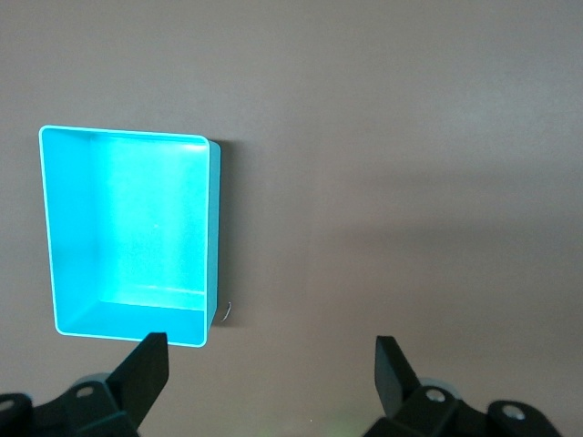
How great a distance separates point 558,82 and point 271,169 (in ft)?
1.532

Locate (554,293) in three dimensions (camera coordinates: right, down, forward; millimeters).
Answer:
(456, 125, 613)

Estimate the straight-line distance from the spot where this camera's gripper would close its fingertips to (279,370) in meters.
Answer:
0.547

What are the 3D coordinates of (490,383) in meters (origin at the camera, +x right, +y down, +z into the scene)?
(0.367, 0.302, 0.655)

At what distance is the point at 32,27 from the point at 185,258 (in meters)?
0.436

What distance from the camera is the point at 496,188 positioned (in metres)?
0.579

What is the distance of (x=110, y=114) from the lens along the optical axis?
1.891 ft

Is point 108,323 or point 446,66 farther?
point 108,323

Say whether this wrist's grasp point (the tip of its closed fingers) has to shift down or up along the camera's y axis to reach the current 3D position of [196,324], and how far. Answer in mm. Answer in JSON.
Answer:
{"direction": "down", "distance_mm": 112}

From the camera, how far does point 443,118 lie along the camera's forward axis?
0.559 meters

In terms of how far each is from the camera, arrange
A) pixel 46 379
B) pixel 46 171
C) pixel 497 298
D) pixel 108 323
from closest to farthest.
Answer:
1. pixel 46 171
2. pixel 108 323
3. pixel 497 298
4. pixel 46 379

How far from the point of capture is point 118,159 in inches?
23.29

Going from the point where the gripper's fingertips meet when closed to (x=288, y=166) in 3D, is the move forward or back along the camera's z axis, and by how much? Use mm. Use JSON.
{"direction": "forward", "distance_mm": 420}

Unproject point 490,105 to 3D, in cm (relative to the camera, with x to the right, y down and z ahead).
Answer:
(30.9, -18.5, 55.2)

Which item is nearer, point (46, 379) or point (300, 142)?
point (300, 142)

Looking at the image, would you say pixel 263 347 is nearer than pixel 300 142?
No

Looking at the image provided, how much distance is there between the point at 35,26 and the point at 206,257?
1.490 feet

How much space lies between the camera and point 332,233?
60.5 cm

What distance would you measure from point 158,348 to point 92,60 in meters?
0.585

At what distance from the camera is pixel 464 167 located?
1.882 feet

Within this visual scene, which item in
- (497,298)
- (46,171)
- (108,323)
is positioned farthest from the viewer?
(497,298)

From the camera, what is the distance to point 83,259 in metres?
0.592

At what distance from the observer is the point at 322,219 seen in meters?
0.601

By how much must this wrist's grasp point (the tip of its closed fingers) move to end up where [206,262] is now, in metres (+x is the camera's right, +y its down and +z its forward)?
(-0.120, -0.003, 0.359)

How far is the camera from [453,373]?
0.653 meters

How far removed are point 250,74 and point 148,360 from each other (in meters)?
0.511

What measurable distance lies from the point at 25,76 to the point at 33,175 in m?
0.161
